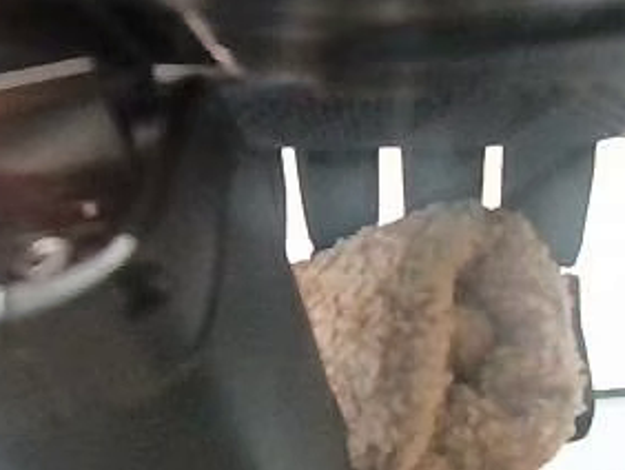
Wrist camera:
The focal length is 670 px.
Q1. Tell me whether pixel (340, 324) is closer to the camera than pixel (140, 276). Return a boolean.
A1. false

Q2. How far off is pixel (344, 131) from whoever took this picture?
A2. From the look of it, pixel (344, 131) is 73 millimeters from the camera.

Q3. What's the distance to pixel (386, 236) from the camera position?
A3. The camera sees pixel (386, 236) at a depth of 84 millimeters.

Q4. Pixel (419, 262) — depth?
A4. The distance between the lens and pixel (419, 262) is 78 millimeters.

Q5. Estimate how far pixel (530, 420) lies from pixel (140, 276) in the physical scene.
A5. The direct distance between pixel (140, 276) and pixel (530, 420) works out to 47 millimeters.

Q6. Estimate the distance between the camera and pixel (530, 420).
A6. The camera is separated from pixel (530, 420) by 72 millimeters.

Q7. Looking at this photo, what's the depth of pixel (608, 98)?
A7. The scene depth at pixel (608, 98) is 65 millimeters.

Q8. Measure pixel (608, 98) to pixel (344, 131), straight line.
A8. Pixel (608, 98) and pixel (344, 131) are 26 millimeters apart.

